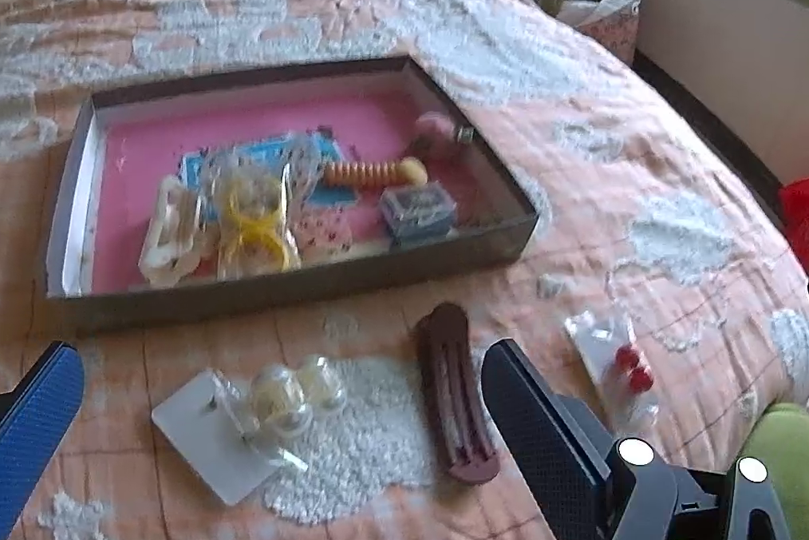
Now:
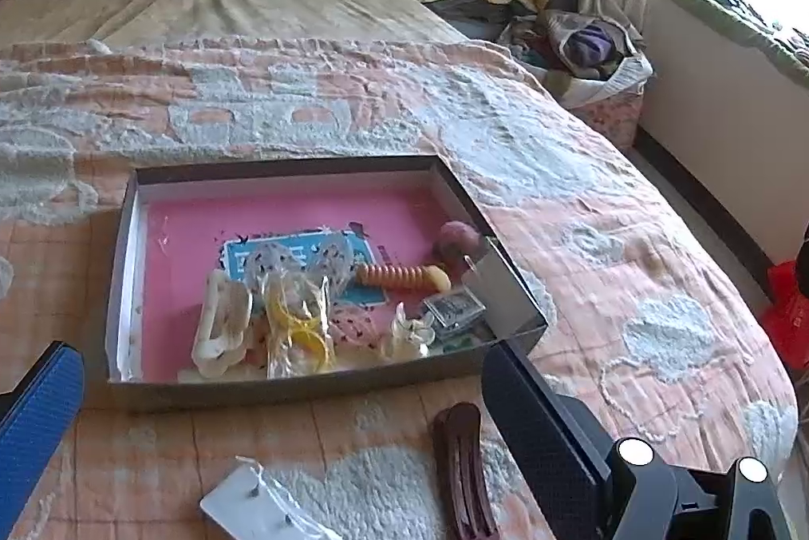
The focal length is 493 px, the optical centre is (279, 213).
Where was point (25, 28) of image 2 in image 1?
out of view
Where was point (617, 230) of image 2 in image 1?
[614, 128]
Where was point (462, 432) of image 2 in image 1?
[448, 339]
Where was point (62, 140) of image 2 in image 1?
[26, 82]
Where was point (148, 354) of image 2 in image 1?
[100, 271]
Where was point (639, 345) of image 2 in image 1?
[647, 245]
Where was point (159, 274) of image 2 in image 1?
[115, 193]
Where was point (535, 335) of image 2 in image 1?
[526, 225]
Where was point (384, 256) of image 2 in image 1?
[354, 156]
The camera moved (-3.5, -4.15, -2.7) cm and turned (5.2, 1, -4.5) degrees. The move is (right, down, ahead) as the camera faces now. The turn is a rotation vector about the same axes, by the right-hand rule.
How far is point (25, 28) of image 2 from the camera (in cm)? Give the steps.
Same point in image 1: out of view, so can't triangulate
Depth ≈ 87.3 cm
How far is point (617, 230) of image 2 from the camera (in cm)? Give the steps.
Same point in image 1: (614, 128)
Lens distortion: too large to triangulate
Depth ≈ 45.5 cm
